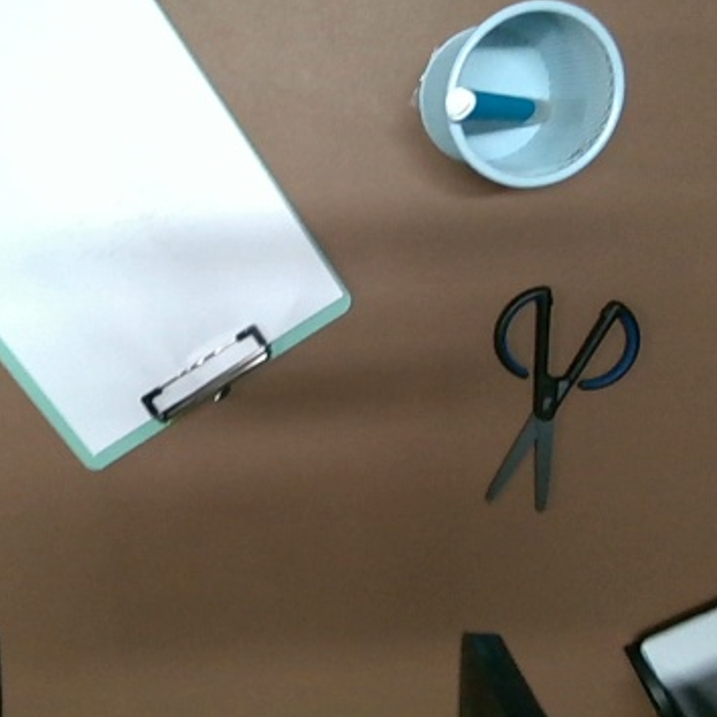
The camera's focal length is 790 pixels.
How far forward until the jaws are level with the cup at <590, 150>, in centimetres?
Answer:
I'd say 25.1 cm.
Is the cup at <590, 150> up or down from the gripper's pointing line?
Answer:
It's up in the gripper's frame.
